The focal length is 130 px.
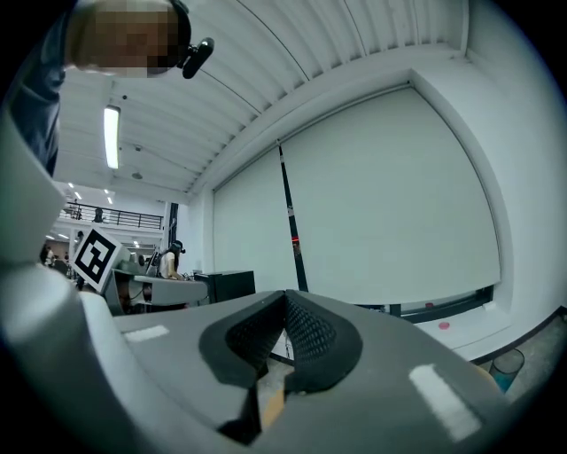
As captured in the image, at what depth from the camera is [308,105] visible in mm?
1065

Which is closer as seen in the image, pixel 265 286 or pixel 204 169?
pixel 265 286

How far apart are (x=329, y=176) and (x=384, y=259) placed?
0.83 meters

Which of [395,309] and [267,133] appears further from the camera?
[267,133]

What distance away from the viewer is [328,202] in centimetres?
114.4

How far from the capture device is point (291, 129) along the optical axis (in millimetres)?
1346

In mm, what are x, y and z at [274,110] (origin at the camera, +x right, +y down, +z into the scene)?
(-140, -1316, 1263)

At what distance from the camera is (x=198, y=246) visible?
217.3 centimetres

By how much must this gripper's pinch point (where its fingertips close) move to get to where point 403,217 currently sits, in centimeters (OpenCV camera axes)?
(85.1, -9.7, 66.6)

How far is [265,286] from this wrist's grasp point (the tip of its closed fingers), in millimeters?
1536

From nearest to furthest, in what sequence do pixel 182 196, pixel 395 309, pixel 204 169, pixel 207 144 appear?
pixel 395 309 → pixel 207 144 → pixel 204 169 → pixel 182 196

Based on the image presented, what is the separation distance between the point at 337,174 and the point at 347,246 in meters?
0.64

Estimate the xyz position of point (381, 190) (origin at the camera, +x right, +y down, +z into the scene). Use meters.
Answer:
(0.732, -0.258, 0.879)

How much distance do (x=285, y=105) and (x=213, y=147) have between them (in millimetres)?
1274

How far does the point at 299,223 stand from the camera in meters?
1.32

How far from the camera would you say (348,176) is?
103.8 centimetres

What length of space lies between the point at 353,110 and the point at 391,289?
1.63m

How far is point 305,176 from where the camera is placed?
1.29 meters

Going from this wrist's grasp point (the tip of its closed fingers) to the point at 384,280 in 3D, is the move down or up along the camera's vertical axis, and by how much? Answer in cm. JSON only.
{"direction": "down", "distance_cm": 37.9}

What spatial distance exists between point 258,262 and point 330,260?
0.86 m

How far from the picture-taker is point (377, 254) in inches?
34.61

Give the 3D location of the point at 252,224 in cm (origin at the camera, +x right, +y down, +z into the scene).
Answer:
(-42.3, 1.3, 165.6)

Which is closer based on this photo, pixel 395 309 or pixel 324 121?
pixel 395 309

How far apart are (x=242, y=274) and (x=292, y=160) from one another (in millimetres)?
1245

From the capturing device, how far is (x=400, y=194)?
786 millimetres

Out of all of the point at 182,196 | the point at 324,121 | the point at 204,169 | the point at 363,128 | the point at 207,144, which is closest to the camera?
the point at 363,128

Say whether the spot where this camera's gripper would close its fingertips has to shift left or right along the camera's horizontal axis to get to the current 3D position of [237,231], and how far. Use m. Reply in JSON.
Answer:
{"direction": "left", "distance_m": 0.682}
